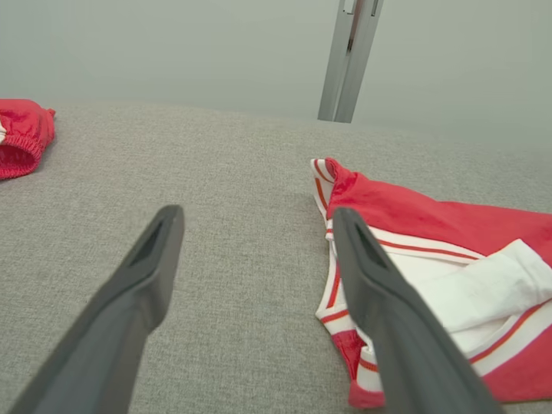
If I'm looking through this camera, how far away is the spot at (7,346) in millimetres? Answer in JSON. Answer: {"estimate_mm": 198}
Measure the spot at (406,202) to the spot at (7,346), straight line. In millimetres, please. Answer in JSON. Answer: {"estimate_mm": 285}
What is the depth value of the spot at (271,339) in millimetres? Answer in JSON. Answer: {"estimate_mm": 225}
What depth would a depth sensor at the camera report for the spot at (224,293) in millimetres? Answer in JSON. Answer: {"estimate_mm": 244}
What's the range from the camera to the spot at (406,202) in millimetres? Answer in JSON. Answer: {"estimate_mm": 300}
